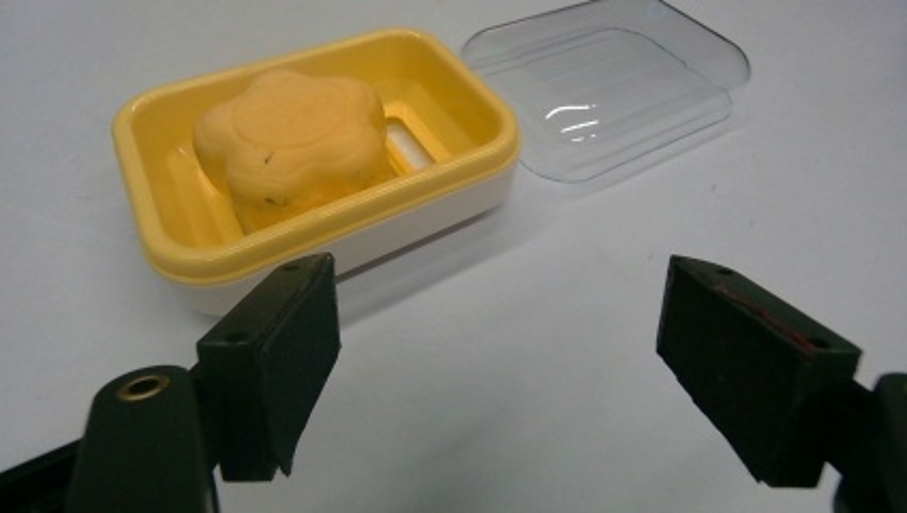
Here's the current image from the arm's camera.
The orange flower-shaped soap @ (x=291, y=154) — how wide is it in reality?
6.2 cm.
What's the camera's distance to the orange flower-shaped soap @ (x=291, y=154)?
13.9 cm.
